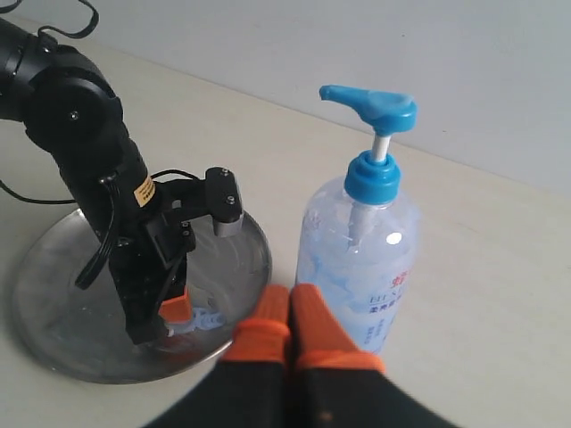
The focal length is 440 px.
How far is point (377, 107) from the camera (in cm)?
25.6
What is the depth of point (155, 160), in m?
0.635
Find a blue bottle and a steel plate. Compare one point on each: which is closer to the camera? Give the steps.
Blue bottle: pixel (357, 254), depth: about 29.8 cm
Steel plate: pixel (53, 308), depth: about 44.0 cm
Depths: 29.8 < 44.0
Closer to the camera: blue bottle
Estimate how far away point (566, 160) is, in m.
0.597
